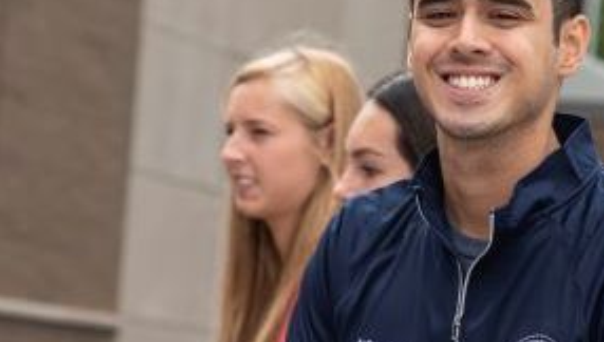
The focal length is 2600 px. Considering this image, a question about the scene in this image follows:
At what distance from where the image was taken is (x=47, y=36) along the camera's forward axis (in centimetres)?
1454

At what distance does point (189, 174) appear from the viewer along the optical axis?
16253 mm

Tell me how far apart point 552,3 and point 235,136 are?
1.78m

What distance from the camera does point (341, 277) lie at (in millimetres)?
3941

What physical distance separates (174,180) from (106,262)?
3.26 ft

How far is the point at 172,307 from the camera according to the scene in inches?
633

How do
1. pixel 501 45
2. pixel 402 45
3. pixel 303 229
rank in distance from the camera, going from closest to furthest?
pixel 501 45 → pixel 303 229 → pixel 402 45

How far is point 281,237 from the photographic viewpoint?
17.7 feet

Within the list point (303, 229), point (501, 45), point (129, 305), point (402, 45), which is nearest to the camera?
point (501, 45)

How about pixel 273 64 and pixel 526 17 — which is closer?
pixel 526 17

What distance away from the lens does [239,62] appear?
55.9ft

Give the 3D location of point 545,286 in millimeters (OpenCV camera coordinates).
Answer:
(345, 163, 3663)

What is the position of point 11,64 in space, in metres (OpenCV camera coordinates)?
(-1.57, -0.58, 14.19)

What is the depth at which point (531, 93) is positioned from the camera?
3753 millimetres

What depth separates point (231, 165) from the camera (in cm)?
530

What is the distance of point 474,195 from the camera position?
3.80 metres

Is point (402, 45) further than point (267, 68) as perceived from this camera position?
Yes

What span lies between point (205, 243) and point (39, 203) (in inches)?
87.8

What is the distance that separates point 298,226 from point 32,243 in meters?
9.17

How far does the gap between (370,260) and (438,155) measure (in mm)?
190

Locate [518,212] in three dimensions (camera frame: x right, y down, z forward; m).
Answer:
(0.31, 0.06, 3.71)

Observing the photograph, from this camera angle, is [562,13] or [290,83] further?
[290,83]

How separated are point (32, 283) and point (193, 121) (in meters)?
2.21
